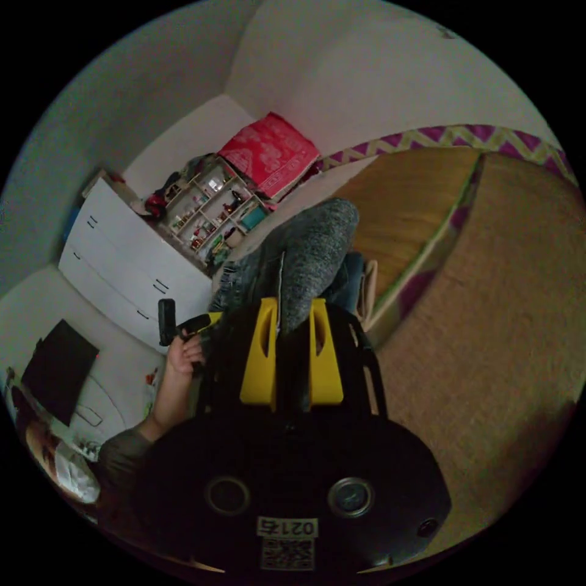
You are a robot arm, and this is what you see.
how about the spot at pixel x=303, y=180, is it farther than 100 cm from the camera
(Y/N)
Y
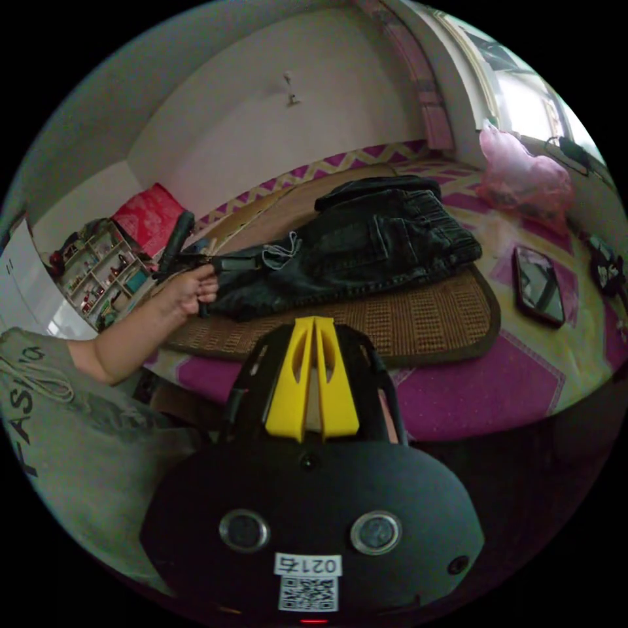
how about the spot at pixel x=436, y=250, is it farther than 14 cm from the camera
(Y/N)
Y
